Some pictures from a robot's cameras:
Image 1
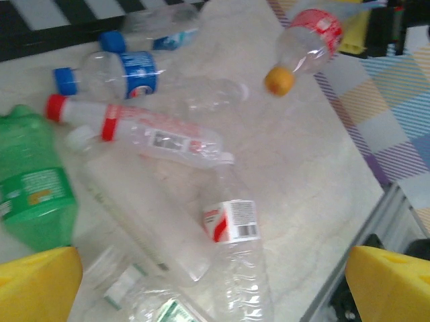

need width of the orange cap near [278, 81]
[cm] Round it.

3

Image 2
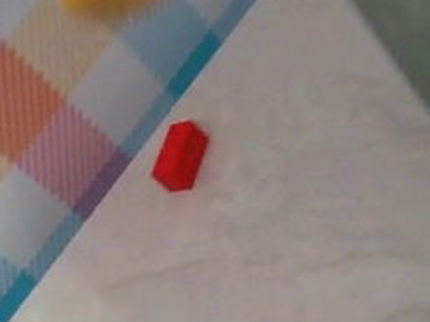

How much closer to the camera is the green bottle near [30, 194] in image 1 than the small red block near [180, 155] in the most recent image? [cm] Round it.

40

